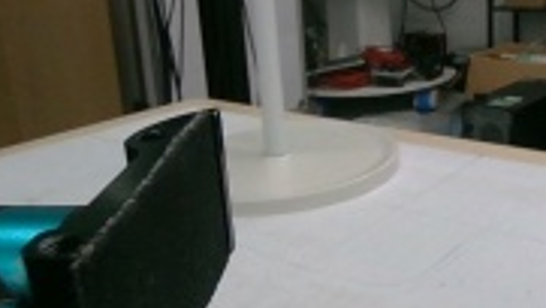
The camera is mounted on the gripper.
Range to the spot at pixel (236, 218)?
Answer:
The image puts the spot at pixel (236, 218) at a depth of 48.2 centimeters.
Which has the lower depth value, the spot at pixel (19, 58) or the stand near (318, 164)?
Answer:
The spot at pixel (19, 58) and the stand near (318, 164) differ in depth, and the closer of them is the stand near (318, 164).
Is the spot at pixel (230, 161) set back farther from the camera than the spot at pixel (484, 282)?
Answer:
yes
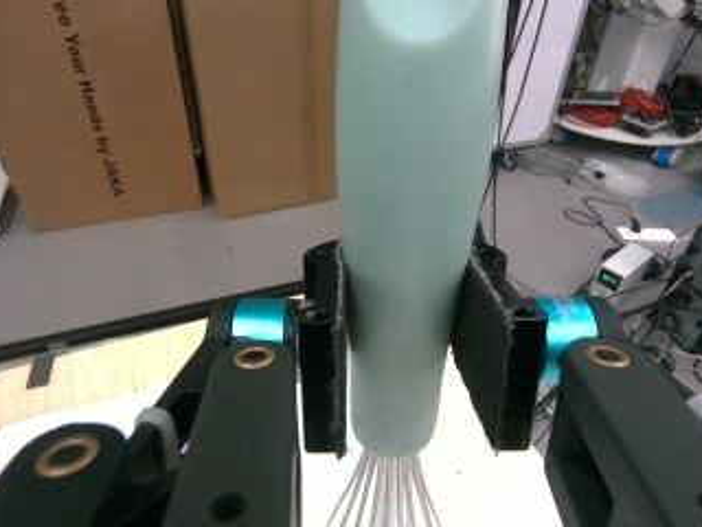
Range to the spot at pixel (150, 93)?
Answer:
The image puts the spot at pixel (150, 93) at a depth of 163.7 centimeters.
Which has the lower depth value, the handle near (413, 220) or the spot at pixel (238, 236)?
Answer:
The handle near (413, 220) and the spot at pixel (238, 236) differ in depth, and the closer of them is the handle near (413, 220).
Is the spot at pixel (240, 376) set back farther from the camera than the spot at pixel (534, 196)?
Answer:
no
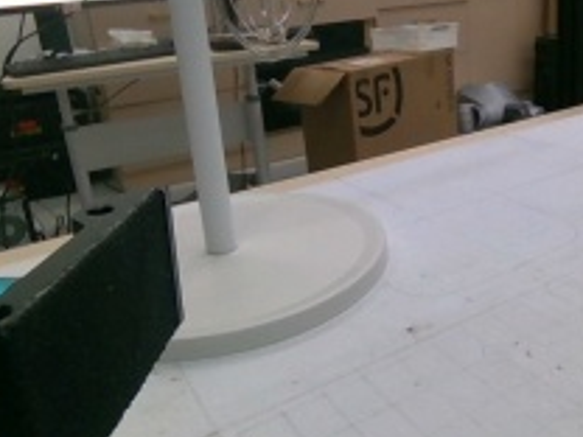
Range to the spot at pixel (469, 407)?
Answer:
The image puts the spot at pixel (469, 407) at a depth of 25.2 centimeters.
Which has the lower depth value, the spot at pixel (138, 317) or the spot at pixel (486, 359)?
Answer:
The spot at pixel (138, 317) and the spot at pixel (486, 359) differ in depth, and the closer of them is the spot at pixel (138, 317).
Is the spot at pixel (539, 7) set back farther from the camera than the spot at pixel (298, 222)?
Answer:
yes
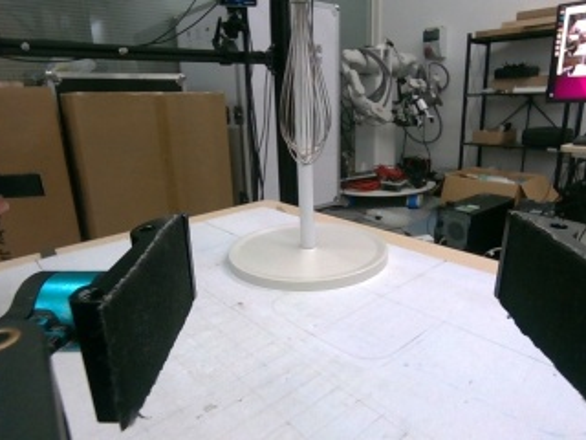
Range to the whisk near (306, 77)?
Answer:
The image puts the whisk near (306, 77) at a depth of 45.5 centimeters.
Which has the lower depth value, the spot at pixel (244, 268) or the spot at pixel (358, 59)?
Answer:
The spot at pixel (244, 268) and the spot at pixel (358, 59) differ in depth, and the closer of them is the spot at pixel (244, 268).
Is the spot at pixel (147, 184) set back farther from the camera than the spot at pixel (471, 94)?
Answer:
no
